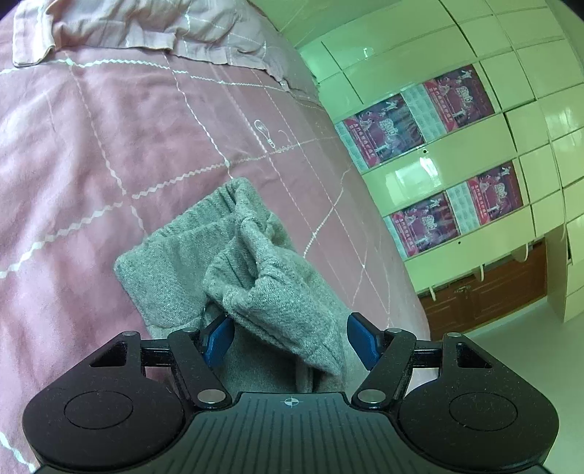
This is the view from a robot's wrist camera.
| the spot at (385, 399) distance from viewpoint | 0.061 meters. |
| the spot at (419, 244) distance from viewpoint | 1.917 meters. |
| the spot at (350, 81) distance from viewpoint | 1.504 meters. |
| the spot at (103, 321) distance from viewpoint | 0.106 meters. |
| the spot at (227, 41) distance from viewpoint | 0.383 meters. |
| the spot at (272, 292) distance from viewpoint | 0.123 meters. |
